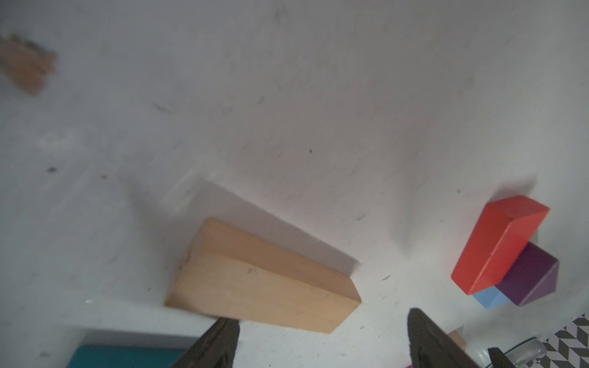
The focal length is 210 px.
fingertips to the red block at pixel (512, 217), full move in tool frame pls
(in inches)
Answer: 4.4 inches right, 1.0 inches up, 1.3 inches forward
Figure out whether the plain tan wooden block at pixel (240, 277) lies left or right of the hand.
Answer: Left
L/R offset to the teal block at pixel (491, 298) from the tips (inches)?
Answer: 5.9 inches right
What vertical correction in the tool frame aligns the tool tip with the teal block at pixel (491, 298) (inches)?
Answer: 2.3 inches down
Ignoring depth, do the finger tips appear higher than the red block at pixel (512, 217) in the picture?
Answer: No
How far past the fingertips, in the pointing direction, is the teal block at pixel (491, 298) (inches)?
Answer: 2.0 inches
